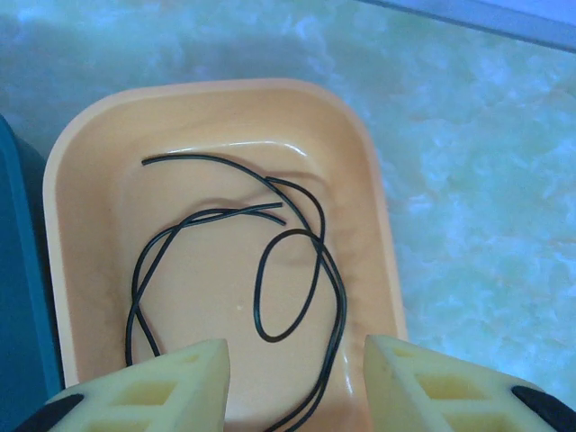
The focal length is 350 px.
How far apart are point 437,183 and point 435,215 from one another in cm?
2.5

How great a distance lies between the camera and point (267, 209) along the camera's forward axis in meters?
0.238

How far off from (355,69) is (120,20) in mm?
166

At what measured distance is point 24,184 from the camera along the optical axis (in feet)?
0.514

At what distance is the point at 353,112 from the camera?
187 millimetres

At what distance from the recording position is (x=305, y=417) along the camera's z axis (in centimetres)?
23.1

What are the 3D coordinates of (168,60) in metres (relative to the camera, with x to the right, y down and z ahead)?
(-0.083, -0.106, 0.236)

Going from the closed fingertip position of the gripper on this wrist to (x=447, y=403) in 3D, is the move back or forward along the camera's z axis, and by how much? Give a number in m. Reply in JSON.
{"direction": "back", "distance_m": 0.033}

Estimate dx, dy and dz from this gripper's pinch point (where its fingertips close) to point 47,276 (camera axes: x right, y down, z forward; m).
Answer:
(-0.113, -0.009, 0.065)

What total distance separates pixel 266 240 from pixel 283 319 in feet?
0.176

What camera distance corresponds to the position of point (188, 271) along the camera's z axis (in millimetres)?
226

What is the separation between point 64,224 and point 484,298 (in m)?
0.282

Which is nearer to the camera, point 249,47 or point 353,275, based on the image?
point 353,275

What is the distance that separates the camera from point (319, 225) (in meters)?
0.242

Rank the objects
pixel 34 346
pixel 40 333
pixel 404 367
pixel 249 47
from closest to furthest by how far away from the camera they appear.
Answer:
pixel 404 367
pixel 40 333
pixel 34 346
pixel 249 47

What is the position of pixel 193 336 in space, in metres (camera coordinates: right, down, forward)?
(-0.062, 0.076, 0.223)

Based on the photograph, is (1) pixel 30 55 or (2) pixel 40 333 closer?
(2) pixel 40 333

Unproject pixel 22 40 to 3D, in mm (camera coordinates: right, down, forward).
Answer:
(-171, -112, 221)

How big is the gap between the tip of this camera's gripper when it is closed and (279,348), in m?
0.149

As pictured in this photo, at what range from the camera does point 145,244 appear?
0.221 meters

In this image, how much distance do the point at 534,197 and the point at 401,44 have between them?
0.163 m

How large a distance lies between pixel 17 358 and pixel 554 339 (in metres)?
0.378

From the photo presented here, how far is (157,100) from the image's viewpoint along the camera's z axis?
17.3cm

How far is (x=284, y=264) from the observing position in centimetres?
23.7

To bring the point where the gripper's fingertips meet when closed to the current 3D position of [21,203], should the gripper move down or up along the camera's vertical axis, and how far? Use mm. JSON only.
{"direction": "up", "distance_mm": 42}

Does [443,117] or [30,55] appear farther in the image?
[443,117]

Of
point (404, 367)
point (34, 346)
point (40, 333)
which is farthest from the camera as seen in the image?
point (34, 346)
